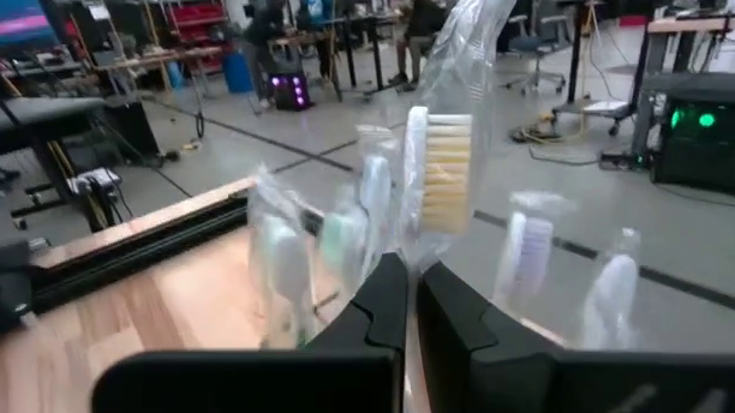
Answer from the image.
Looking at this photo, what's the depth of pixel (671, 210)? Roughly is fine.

206 cm

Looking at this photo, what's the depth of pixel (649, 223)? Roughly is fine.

198 cm

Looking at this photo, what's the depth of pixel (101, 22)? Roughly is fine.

482 cm

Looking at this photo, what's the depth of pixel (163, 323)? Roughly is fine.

40 cm

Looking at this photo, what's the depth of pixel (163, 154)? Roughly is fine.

365 cm

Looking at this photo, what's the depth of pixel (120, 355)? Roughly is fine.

37 cm

